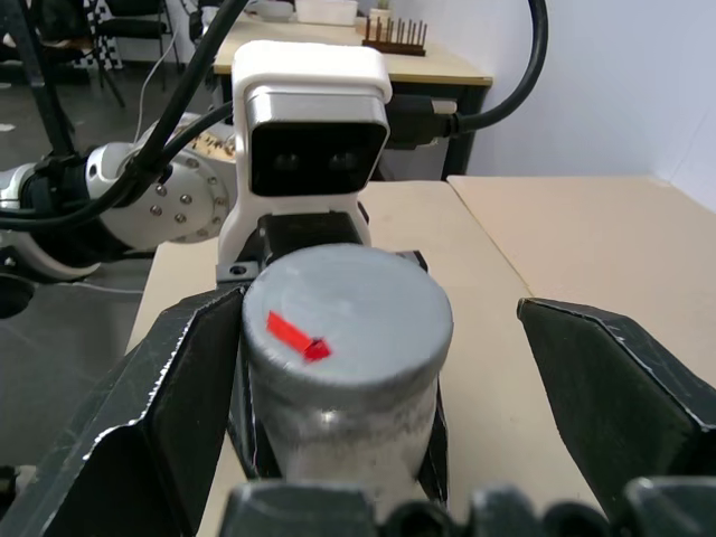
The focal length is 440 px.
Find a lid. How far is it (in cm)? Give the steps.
Pixel: (382, 316)
Edge pixels: (244, 332), (451, 319)
Size in pixels = sqrt((451 - 244)^2 + (332 - 319)^2) = 207 px
Actual size: about 4.3 cm
Depth = focal length * actual size / size in pixels = 440 * 4.3 / 207 = 9.1 cm
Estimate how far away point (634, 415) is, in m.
0.066
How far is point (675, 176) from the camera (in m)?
0.745
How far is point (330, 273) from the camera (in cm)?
10.5
